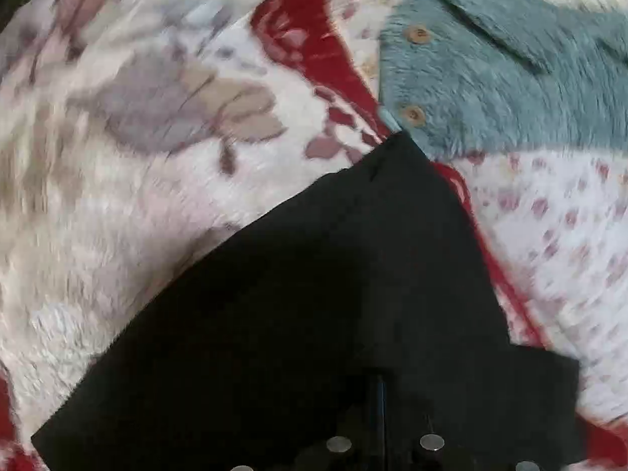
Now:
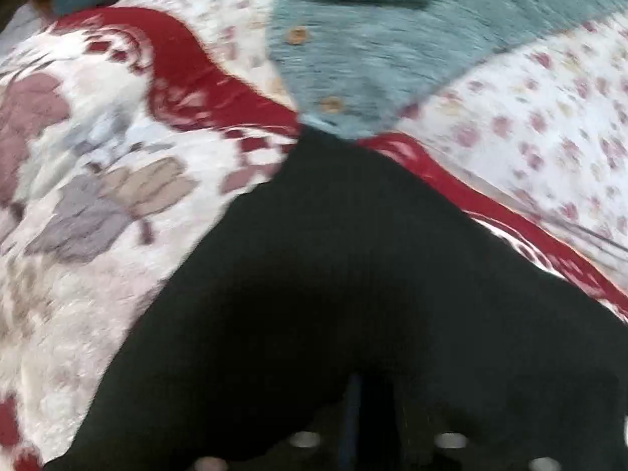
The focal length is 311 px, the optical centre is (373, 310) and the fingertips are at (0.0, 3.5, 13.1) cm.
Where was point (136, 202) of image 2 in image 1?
[219, 116]
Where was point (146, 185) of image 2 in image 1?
[233, 103]
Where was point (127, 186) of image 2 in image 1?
[212, 91]
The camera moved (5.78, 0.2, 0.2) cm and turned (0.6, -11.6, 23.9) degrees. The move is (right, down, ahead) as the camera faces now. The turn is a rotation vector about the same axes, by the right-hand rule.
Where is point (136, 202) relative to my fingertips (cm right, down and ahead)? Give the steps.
In image 1: (219, 116)
Lens distortion: too large to triangulate
Depth by eye ≈ 14.3 cm
Right of the camera ≈ -14.8 cm
Down from the camera ≈ -6.7 cm
From the fingertips = (right, down, depth) - fingertips = (-14.8, -6.7, 14.3) - (0.0, 3.5, 13.1) = (-14.8, -10.2, 1.2) cm
Between the fingers? no
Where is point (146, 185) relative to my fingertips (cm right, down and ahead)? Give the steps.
In image 1: (233, 103)
Lens distortion: too large to triangulate
Depth by eye ≈ 15.4 cm
Right of the camera ≈ -15.2 cm
Down from the camera ≈ -8.3 cm
From the fingertips = (right, down, depth) - fingertips = (-15.2, -8.3, 15.4) - (0.0, 3.5, 13.1) = (-15.2, -11.8, 2.3) cm
Between the fingers? no
